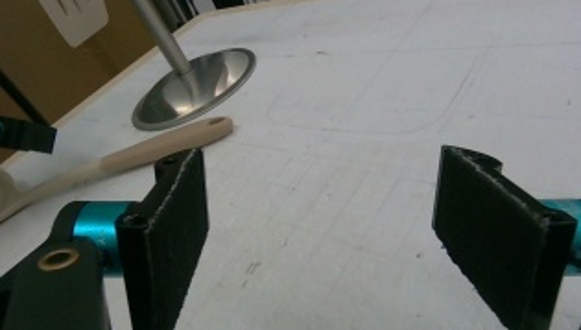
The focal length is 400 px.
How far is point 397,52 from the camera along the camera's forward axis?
0.318 metres

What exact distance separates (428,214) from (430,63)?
140 mm

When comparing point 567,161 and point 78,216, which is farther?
point 567,161

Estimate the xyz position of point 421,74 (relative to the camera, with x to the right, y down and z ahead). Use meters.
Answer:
(0.091, -0.063, 0.282)

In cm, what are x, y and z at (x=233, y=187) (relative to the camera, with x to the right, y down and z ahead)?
(-3.8, 1.5, 26.8)

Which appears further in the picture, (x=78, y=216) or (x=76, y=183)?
(x=76, y=183)

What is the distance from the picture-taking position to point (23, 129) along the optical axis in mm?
305

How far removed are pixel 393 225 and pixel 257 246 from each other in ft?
0.241

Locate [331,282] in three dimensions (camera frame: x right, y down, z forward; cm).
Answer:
(1.8, 5.4, 18.4)

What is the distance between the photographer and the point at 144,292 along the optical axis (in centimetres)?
6.7

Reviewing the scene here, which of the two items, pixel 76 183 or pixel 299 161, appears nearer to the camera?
pixel 299 161

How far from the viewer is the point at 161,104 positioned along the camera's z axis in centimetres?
41.6

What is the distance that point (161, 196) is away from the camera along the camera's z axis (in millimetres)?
77

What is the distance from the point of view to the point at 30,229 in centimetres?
33.1

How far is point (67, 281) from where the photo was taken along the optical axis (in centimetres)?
5.6

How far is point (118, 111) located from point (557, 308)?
45.1cm

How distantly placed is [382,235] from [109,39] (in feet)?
6.624

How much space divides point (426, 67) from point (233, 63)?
0.208m

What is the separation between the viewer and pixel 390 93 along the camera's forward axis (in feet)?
0.919

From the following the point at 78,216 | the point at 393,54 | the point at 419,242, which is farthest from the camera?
the point at 393,54

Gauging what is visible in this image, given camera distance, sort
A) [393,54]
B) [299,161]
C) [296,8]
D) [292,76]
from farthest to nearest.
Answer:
1. [296,8]
2. [292,76]
3. [393,54]
4. [299,161]

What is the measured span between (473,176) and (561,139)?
0.144m

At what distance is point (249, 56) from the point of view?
1.389 feet
